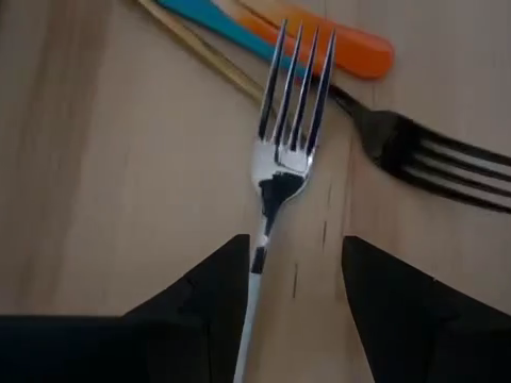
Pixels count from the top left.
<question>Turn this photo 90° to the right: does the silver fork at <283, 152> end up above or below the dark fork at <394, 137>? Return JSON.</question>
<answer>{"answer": "above"}</answer>
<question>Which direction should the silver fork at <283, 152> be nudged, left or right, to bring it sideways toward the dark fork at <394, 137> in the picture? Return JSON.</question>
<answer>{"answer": "right"}</answer>
